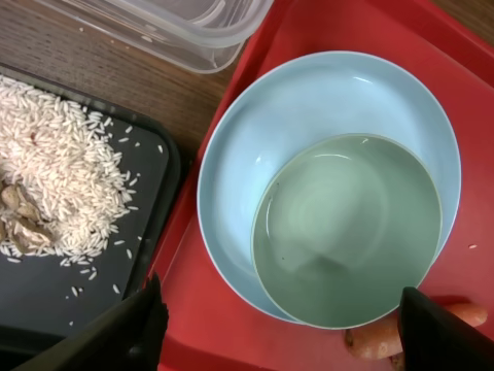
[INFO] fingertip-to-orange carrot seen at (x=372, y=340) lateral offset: 6.4 cm right
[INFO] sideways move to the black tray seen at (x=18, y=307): 16.7 cm left
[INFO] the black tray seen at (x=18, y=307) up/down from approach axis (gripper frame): 8.9 cm down
